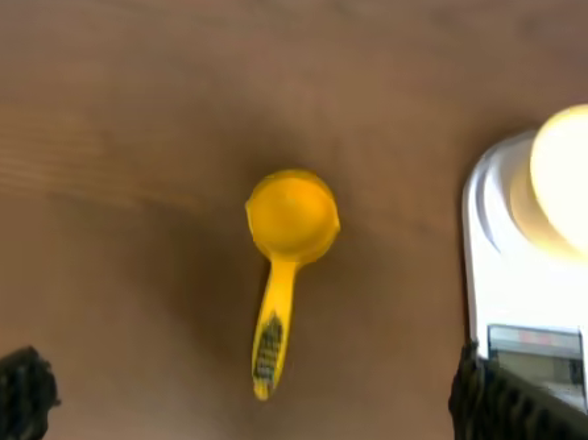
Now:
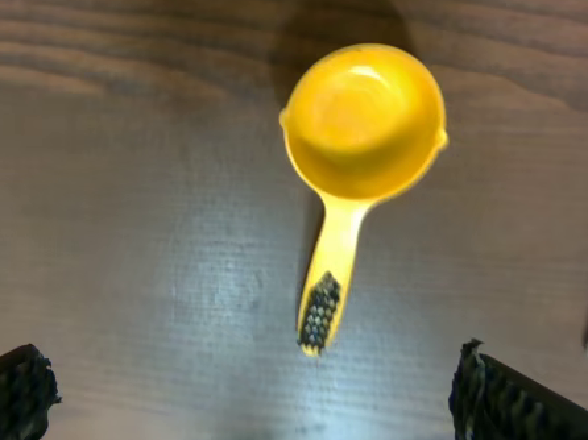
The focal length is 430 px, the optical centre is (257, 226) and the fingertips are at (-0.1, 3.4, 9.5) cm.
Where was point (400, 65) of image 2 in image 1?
[313, 181]
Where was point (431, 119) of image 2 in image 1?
[330, 212]
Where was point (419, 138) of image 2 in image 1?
[324, 225]
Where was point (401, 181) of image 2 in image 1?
[316, 248]
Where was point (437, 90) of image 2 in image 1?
[330, 193]
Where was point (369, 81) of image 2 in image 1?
[296, 187]
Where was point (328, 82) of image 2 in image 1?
[274, 185]
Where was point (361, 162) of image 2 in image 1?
[293, 234]
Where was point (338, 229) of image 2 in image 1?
[280, 278]
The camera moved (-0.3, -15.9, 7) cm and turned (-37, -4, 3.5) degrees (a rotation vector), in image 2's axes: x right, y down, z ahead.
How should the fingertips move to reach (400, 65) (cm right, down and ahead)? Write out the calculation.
In image 1: (313, 181)
Lens distortion: small
Corrected for the turn = (313, 181) rotated by (37, 4, -3.5) degrees = (357, -185)
Disparity in y = -185 − 65 = -250 px
Pixels from centre = -185 − 226 = -411 px
Depth = (focal length × move down − pixels from centre × move ahead) ÷ disparity = (430 × (-15.9) − (-411) × 7) ÷ (-250) = (-6837 − (-2877)) ÷ (-250) = -3960 ÷ (-250) = 15.8 cm
Right of the camera = (x − centre x) × depth ÷ focal length = (400 − 257) × 15.8 ÷ 430 = 5.3 cm
Down from the camera = (y − centre y) × depth ÷ focal length = (65 − 226) × 15.8 ÷ 430 = -5.9 cm
Offset = (right, down, depth) − fingertips = (5.3, -5.9, 15.8) − (-0.1, 3.4, 9.5) = (5.4, -9.3, 6.3) cm
Between the fingers? no
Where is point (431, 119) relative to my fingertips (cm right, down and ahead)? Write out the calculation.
In image 1: (330, 212)
Lens distortion: small
Corrected for the turn = (330, 212) rotated by (37, 4, -3.5) degrees = (377, -132)
Disparity in y = -132 − 119 = -251 px
Pixels from centre = -132 − 226 = -358 px
Depth = (focal length × move down − pixels from centre × move ahead) ÷ disparity = (430 × (-15.9) − (-358) × 7) ÷ (-251) = (-6837 − (-2506)) ÷ (-251) = -4331 ÷ (-251) = 17.3 cm
Right of the camera = (x − centre x) × depth ÷ focal length = (431 − 257) × 17.3 ÷ 430 = 7.0 cm
Down from the camera = (y − centre y) × depth ÷ focal length = (119 − 226) × 17.3 ÷ 430 = -4.3 cm
Offset = (right, down, depth) − fingertips = (7.0, -4.3, 17.3) − (-0.1, 3.4, 9.5) = (7.1, -7.7, 7.8) cm
Between the fingers? no
